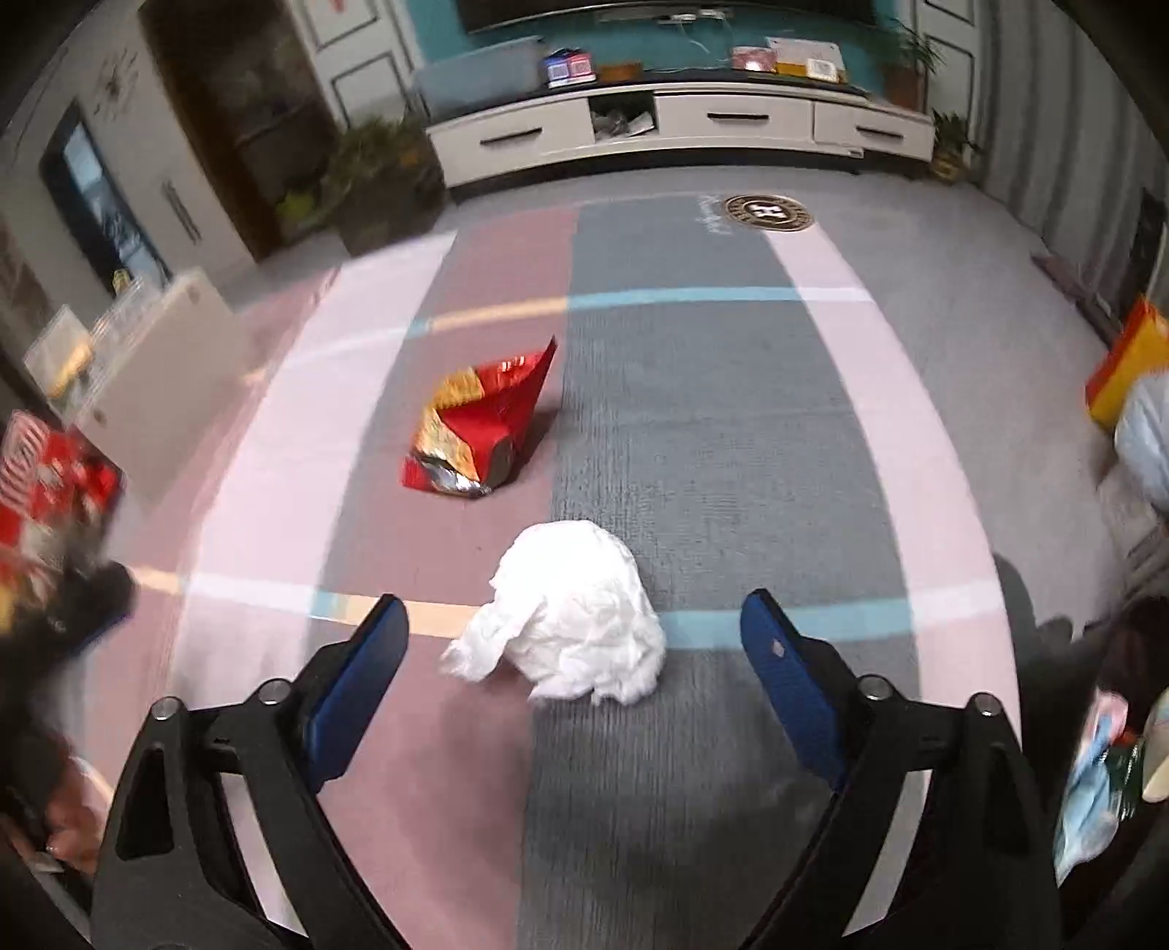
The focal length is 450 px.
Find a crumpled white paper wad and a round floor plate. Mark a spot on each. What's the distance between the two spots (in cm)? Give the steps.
Crumpled white paper wad: at (574, 618), depth ≈ 14.5 cm
Round floor plate: at (768, 213), depth ≈ 32.0 cm
Offset in the image plane ≈ 32.2 cm
Depth offset = 32.0 − 14.5 = 17.5 cm
Straight-line distance = √(offset in the image plane² + depth offset²) = √(32.2² + 17.5²) = 36.6 cm
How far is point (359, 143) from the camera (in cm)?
131.3
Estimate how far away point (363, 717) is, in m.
0.080
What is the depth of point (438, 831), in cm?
12.9
